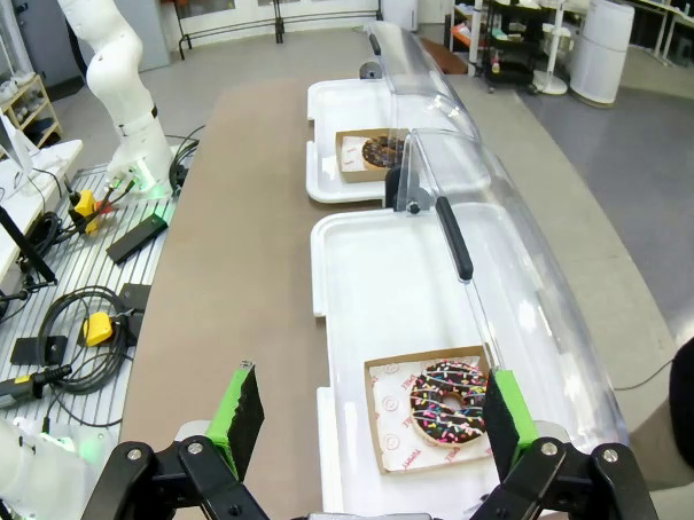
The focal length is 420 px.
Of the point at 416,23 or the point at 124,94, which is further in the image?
the point at 416,23

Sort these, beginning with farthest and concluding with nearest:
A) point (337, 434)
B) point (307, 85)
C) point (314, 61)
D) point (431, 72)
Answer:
point (314, 61) → point (307, 85) → point (431, 72) → point (337, 434)

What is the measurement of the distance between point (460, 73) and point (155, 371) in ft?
10.64

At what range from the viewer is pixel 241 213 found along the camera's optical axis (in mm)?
683

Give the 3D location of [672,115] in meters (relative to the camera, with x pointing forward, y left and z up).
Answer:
(2.759, -2.921, 1.317)

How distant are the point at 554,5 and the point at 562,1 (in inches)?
4.40

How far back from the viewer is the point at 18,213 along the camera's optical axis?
89.2 cm

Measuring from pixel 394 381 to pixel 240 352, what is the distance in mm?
197

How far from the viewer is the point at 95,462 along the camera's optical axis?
53.4 centimetres

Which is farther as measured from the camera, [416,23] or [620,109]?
[416,23]

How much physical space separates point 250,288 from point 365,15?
4208 mm

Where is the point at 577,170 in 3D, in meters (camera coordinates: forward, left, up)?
(2.158, -1.356, 0.534)

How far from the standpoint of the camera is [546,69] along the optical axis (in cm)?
295.0

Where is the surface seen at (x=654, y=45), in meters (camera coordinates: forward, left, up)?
(3.840, -4.000, 2.834)

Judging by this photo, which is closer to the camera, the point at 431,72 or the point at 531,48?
the point at 431,72

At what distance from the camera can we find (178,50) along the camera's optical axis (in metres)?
3.75

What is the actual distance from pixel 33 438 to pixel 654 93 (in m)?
4.74

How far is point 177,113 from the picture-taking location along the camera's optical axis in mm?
2764

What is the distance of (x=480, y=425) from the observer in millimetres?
390

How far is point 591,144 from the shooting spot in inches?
92.64

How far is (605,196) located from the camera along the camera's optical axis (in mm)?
1991

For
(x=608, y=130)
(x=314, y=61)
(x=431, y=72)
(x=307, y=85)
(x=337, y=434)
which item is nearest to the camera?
(x=337, y=434)

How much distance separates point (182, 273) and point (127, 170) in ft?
1.67
